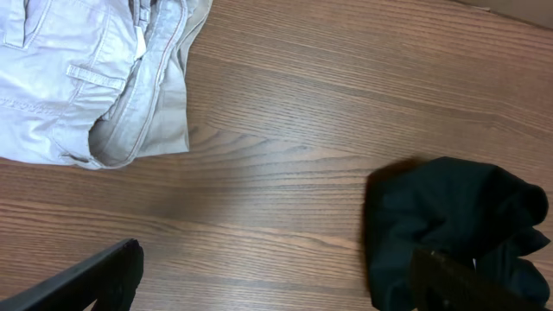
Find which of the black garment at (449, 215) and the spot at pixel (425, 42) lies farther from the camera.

the spot at pixel (425, 42)

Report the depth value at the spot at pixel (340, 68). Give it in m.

around 0.394 metres

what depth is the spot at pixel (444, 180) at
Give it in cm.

around 36.4 centimetres

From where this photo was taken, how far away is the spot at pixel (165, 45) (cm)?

around 31.9 centimetres

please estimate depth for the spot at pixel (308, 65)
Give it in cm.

around 38.5 centimetres

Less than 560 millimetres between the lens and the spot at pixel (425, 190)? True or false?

true

